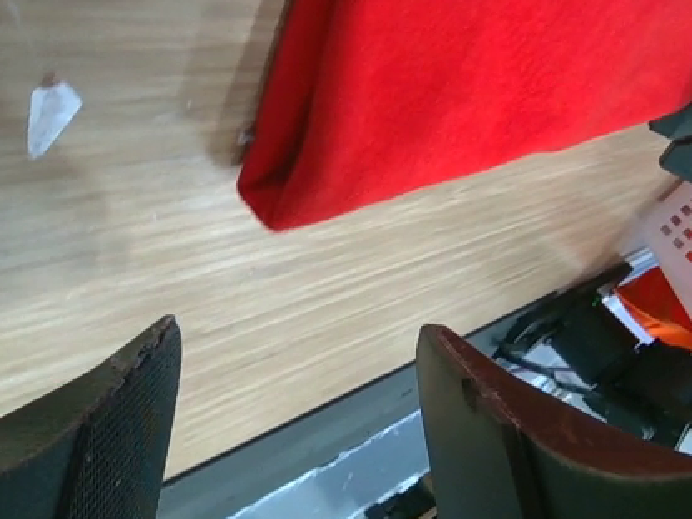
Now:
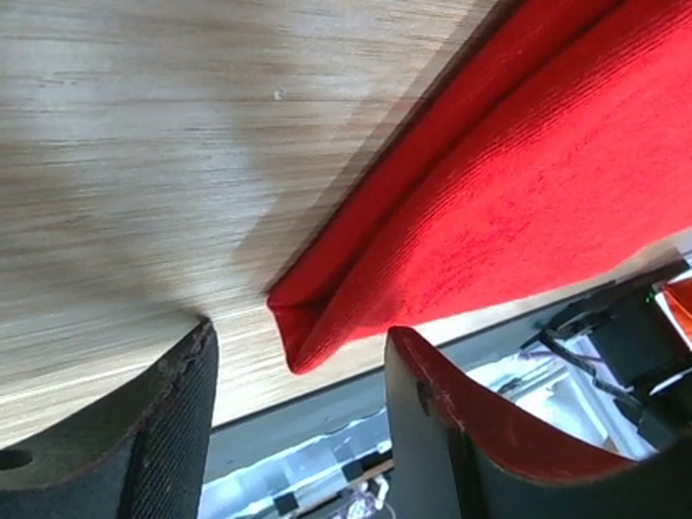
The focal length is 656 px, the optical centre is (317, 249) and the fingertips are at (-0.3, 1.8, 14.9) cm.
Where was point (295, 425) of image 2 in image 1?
[283, 456]
